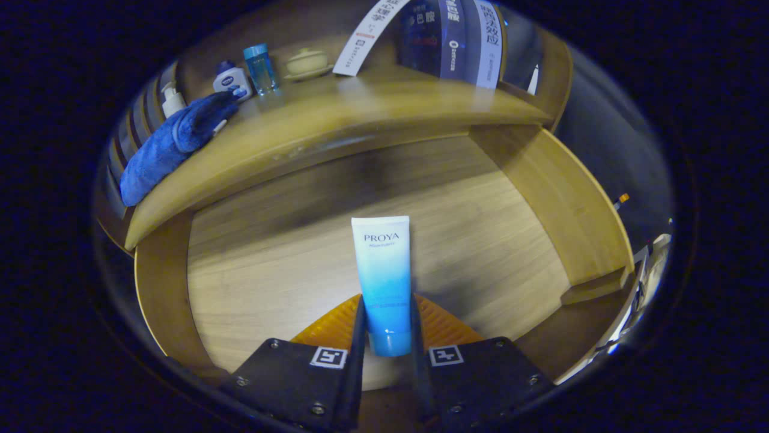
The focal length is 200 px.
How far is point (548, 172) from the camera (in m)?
0.158
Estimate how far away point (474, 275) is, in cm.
16.5
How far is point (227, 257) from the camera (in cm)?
18.3
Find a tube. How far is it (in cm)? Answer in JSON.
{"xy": [383, 270], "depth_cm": 12.2}
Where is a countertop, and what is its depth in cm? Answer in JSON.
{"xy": [336, 120], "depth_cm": 11.1}
